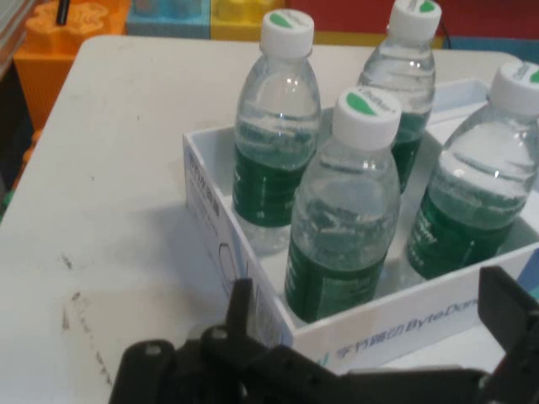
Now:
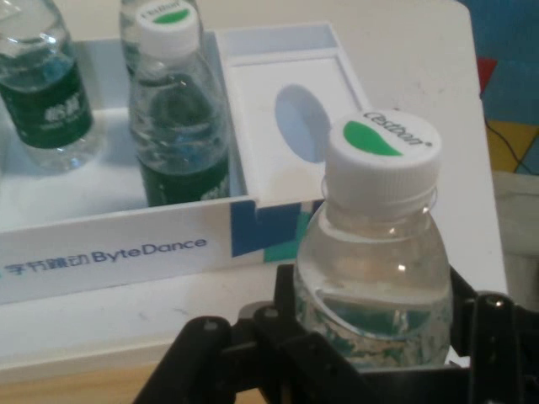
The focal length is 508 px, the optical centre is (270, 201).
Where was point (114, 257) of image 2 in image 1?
[421, 324]
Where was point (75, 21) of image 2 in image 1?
[188, 104]
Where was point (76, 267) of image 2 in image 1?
[389, 339]
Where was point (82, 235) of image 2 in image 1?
[416, 303]
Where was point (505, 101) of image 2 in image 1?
hidden
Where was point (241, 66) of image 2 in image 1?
[434, 125]
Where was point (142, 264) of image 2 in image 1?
[435, 327]
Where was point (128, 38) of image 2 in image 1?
hidden
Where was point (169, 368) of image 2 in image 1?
on the gripper
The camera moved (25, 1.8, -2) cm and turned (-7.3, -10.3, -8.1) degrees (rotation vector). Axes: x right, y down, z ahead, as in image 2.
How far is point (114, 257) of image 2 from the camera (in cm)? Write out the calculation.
In image 1: (421, 324)
Lens distortion: small
Corrected for the turn = (421, 324) rotated by (7.3, 10.3, 8.1) degrees = (506, 291)
Shift in x = 506 - 114 = 392 px
Pixels from centre = 506 - 270 = 236 px
Depth = (focal length × move right - pixels from centre × move ahead) / shift = (508 × 25 - 236 × (-2)) / 392 = (12700 - (-472)) / 392 = 13172 / 392 = 33.6 cm
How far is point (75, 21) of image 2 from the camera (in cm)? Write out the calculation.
In image 1: (188, 104)
Lens distortion: small
Corrected for the turn = (188, 104) rotated by (7.3, 10.3, 8.1) degrees = (298, 32)
Shift in x = 298 - 75 = 223 px
Pixels from centre = 298 - 270 = 28 px
Depth = (focal length × move right - pixels from centre × move ahead) / shift = (508 × 25 - 28 × (-2)) / 223 = (12700 - (-56)) / 223 = 12756 / 223 = 57.2 cm
